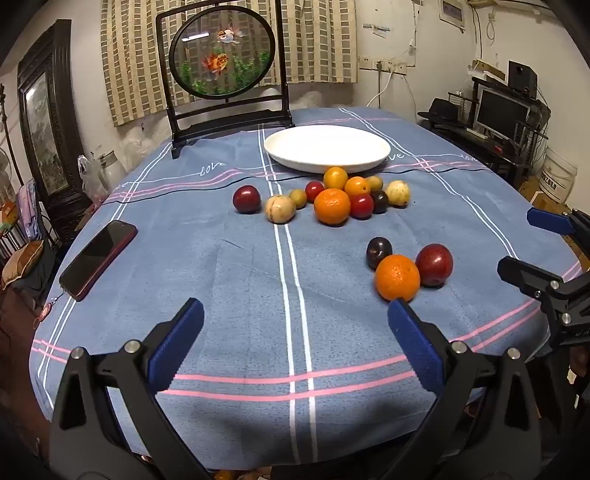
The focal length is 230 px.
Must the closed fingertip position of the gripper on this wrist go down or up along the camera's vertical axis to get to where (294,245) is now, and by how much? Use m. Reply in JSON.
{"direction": "up", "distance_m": 0.022}

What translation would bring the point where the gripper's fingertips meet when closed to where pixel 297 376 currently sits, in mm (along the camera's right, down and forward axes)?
(2, 64, 6)

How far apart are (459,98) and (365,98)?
0.714 m

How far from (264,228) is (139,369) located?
234 millimetres

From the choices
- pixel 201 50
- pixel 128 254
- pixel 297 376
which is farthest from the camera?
pixel 201 50

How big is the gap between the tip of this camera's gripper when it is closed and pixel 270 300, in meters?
0.074

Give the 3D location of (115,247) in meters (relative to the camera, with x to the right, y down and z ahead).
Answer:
(-0.271, 0.020, 0.263)

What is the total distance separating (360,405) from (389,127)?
0.665m

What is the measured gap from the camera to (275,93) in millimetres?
1116

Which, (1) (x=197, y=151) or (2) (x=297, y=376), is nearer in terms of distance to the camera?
(2) (x=297, y=376)

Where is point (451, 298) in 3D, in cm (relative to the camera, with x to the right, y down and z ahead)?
(15.3, 6.3, 17.7)

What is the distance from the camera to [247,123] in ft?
1.991

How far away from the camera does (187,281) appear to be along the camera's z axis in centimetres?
22.4

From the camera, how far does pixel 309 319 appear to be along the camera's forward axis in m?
0.176

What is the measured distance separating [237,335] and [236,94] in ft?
2.044

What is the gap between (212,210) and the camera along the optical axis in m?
0.320

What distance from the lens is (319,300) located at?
19.4cm

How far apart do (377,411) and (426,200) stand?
302 mm

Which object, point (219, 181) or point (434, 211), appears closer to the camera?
point (434, 211)

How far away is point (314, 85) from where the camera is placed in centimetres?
111.2

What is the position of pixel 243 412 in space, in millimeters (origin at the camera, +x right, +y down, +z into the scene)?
(-36, 123, 117)

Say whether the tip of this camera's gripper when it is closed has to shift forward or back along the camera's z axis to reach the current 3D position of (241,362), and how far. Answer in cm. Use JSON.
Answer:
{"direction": "forward", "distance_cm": 1.9}

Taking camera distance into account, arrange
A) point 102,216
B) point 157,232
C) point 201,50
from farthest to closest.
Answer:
point 201,50 > point 102,216 > point 157,232

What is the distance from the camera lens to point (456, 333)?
14.4cm

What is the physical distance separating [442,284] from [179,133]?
71.4 cm

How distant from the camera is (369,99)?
3.876ft

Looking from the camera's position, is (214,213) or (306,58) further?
(306,58)
